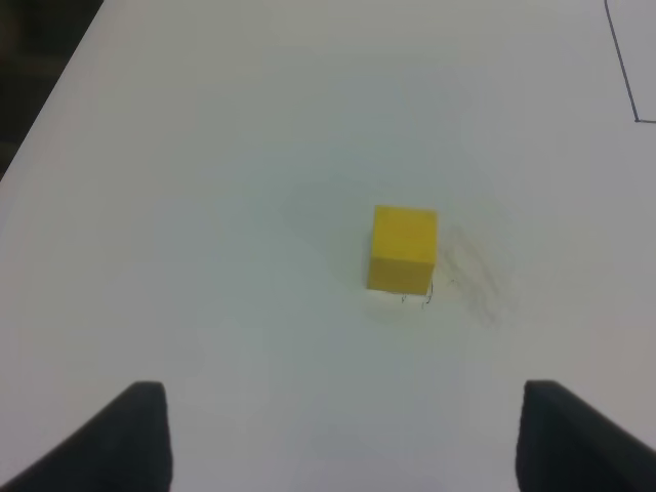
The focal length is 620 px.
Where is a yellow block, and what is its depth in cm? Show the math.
Pixel: (403, 249)
Edges: (398, 294), (408, 208)
Size in pixels = √((408 - 398)² + (294 - 208)²) = 87 px
Physical size ≈ 5.6 cm
Depth = focal length · physical size / size in pixels = 620 · 5.6 / 87 = 39.9 cm
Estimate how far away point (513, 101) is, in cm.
51.6
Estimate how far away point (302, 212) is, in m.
0.446
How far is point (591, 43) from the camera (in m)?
0.563
